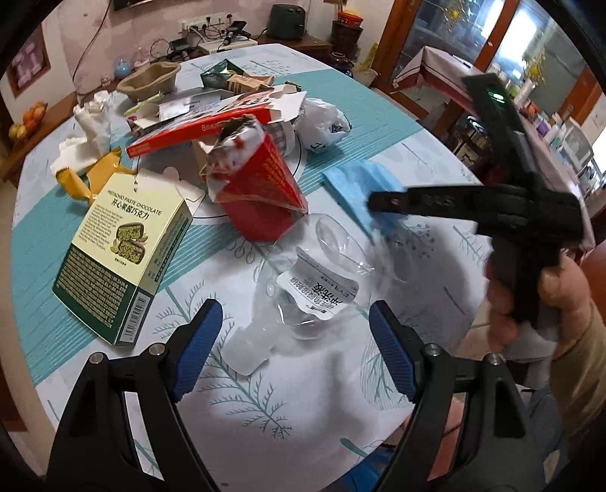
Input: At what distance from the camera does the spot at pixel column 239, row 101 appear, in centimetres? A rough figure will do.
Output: It's roughly 19 cm from the lens.
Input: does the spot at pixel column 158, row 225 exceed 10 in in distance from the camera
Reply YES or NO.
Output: NO.
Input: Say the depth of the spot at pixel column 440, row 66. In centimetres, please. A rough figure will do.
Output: Depth: 66 cm.
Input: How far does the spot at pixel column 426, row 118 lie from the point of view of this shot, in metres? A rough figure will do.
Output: Somewhere near 1.22 m.
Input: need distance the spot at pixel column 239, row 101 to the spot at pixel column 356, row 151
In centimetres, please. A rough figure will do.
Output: Estimated: 15 cm.
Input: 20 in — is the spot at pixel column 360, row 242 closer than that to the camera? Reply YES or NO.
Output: YES.
